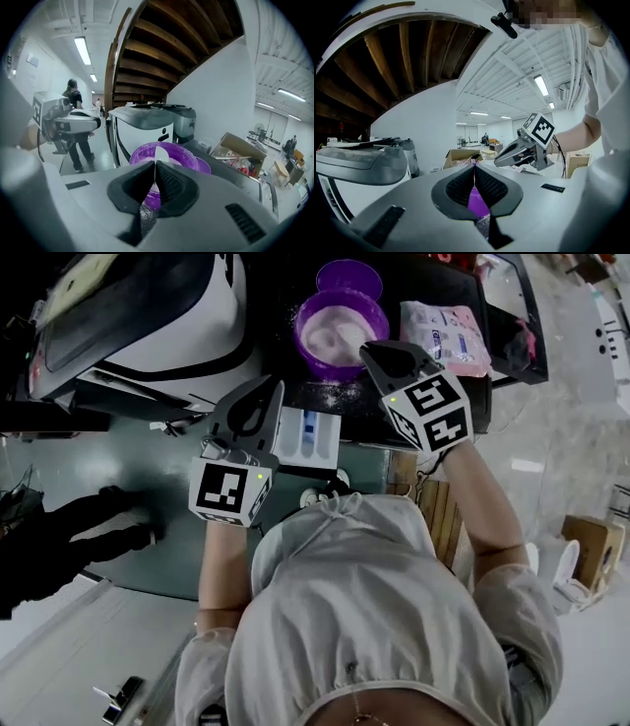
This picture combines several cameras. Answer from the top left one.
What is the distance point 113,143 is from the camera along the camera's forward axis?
0.684 meters

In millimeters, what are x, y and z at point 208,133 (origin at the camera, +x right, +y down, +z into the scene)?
(956, 181, 1226)

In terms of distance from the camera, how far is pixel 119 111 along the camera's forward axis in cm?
57.2

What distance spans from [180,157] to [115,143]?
621mm

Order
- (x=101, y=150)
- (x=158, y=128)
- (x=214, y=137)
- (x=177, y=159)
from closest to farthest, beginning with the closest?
(x=177, y=159) → (x=158, y=128) → (x=214, y=137) → (x=101, y=150)

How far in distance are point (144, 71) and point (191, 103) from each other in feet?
3.358

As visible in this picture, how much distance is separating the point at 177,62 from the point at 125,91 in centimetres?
109.6

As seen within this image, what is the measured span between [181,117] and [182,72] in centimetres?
93.8

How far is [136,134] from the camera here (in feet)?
1.562

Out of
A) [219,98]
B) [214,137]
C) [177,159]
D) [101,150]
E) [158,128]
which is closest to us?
[177,159]

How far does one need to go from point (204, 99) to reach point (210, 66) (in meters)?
0.611

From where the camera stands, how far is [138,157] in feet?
0.612

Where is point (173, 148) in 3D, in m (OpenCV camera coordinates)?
(0.053, 0.079, 0.234)

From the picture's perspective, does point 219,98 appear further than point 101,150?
No

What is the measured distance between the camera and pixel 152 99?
1.898 m

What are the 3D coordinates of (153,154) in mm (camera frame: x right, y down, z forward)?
(-13, 99, 230)

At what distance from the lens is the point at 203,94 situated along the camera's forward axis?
1153mm

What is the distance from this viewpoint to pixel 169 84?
161.5 cm

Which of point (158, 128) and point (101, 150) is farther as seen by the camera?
point (101, 150)

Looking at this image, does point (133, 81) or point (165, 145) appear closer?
point (165, 145)

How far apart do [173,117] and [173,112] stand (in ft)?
0.222

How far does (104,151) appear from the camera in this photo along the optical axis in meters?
1.430

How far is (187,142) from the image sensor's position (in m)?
1.122
